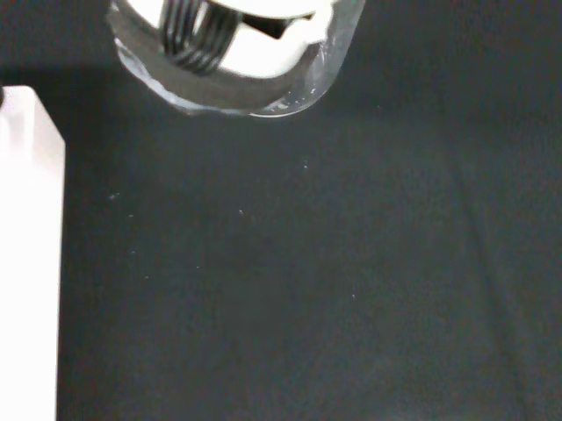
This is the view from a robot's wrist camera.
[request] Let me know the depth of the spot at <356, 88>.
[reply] 13.0 in
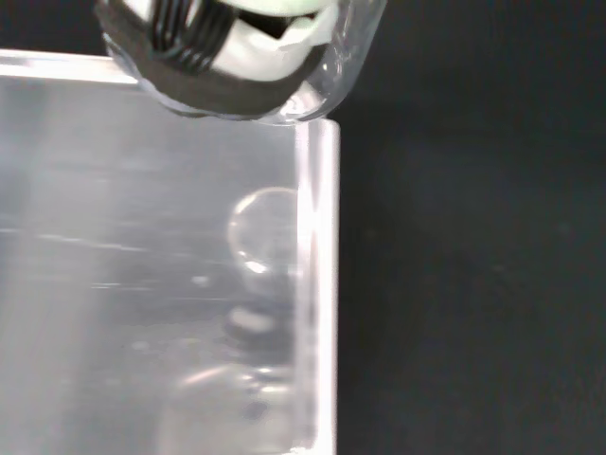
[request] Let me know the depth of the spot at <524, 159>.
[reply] 13.0 in
